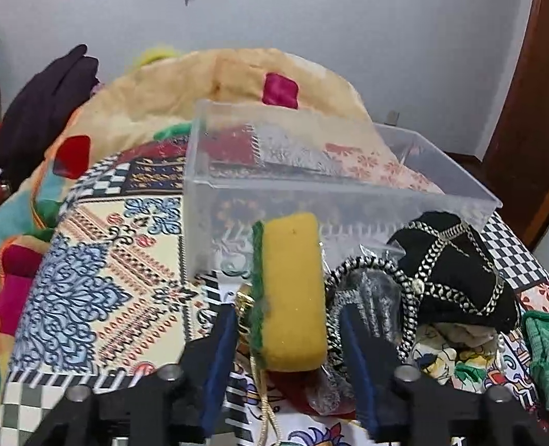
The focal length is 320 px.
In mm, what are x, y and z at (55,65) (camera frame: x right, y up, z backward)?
(-611, 438, -642)

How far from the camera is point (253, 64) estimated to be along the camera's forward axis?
659 mm

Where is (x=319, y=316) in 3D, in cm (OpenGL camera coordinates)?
(1.7, -3.6, -11.7)

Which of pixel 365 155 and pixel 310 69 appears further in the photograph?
pixel 310 69

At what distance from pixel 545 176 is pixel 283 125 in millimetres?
1913

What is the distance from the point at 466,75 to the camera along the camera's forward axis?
1.563m

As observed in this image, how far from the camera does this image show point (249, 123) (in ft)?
1.012

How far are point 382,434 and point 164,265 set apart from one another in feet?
0.601

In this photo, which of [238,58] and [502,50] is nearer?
[238,58]

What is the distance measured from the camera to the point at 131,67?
123.9 cm

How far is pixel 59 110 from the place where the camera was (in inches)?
22.17

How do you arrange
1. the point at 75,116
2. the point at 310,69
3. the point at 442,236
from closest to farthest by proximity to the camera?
the point at 442,236 < the point at 75,116 < the point at 310,69

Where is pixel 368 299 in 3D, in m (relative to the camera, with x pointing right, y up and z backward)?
(0.046, -0.038, -0.150)

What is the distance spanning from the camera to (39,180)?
1.471ft

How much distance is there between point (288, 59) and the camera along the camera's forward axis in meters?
0.704

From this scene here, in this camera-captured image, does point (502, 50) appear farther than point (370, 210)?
Yes

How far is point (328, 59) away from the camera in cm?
141.6

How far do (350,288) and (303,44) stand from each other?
4.905 feet

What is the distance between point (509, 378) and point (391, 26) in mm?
1684

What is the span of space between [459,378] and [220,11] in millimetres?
1501

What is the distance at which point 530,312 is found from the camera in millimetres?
199

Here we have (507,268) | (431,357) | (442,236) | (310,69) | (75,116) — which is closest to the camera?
(431,357)

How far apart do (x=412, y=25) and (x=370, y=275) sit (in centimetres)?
174.2
